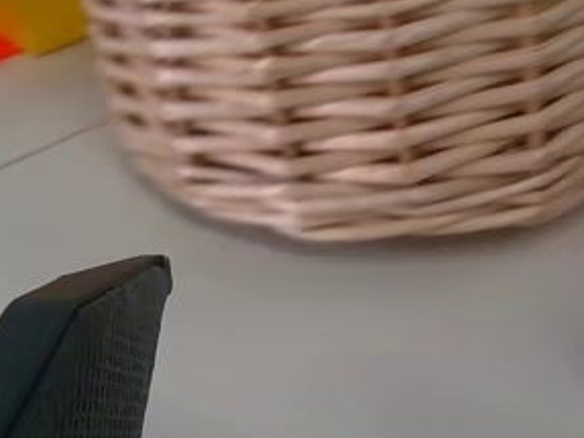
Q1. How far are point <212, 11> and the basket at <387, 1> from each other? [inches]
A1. 1.7 inches.

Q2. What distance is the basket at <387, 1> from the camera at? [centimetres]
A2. 19.6 centimetres.

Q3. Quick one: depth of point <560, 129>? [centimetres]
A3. 21.6 centimetres.

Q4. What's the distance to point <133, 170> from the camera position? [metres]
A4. 0.289 metres.

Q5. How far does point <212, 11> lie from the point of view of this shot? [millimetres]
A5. 206 millimetres.

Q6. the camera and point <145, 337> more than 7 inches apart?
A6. No.

